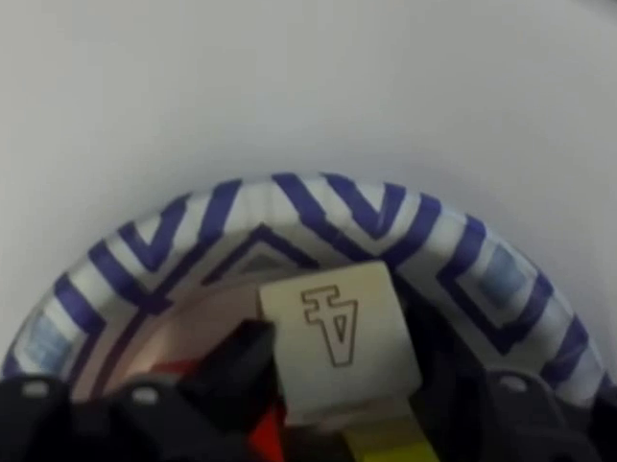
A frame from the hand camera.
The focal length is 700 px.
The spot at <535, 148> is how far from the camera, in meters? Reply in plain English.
The distance between the lens and the spot at <535, 148> is 0.216 m.
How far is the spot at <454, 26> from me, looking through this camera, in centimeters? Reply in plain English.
The spot at <454, 26> appears at a camera distance of 21.2 cm.
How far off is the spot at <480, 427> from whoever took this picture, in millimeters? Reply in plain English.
Relative to the camera, the spot at <480, 427> sits at a depth of 123 mm.
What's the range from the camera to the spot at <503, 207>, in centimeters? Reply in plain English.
Along the camera's viewing axis, the spot at <503, 207> is 21.5 cm out.
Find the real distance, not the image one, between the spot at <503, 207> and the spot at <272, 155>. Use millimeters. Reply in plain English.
Taking depth into account, the spot at <503, 207> and the spot at <272, 155> are 69 mm apart.
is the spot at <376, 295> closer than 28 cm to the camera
yes
